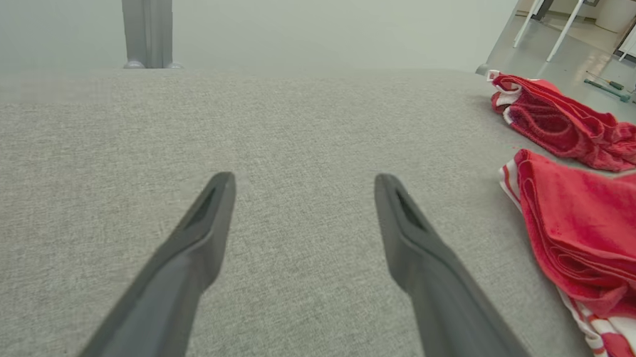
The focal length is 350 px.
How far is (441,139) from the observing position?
34.3 centimetres

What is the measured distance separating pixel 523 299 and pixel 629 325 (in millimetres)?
58

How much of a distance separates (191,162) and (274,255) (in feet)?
0.297

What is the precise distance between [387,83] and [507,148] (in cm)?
16.1

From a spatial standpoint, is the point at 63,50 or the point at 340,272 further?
the point at 63,50

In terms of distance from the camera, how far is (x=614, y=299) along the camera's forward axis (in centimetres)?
20.4

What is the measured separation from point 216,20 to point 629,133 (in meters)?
0.626

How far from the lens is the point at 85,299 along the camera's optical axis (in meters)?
0.148

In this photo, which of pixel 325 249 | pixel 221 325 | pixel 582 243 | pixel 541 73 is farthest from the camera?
pixel 541 73

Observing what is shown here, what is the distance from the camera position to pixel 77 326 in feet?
0.458

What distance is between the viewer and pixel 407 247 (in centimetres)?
8.0

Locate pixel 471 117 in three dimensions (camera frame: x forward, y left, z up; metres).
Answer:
(0.408, -0.178, 0.071)

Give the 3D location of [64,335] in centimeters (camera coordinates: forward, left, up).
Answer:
(13.6, 10.5, -6.6)

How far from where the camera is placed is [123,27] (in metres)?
0.557

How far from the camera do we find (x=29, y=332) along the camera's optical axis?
13.3 centimetres

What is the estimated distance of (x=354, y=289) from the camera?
0.190 meters

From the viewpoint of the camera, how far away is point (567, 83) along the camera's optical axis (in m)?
2.156

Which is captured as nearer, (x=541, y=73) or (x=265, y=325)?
(x=265, y=325)

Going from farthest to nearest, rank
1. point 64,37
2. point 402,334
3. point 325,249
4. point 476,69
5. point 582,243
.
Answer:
point 476,69 → point 64,37 → point 582,243 → point 325,249 → point 402,334

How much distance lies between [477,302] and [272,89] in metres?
0.316

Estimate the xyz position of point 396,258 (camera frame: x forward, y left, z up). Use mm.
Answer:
(86, -19, -19)

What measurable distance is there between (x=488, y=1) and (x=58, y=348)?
3.724 feet

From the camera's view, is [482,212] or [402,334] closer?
[402,334]
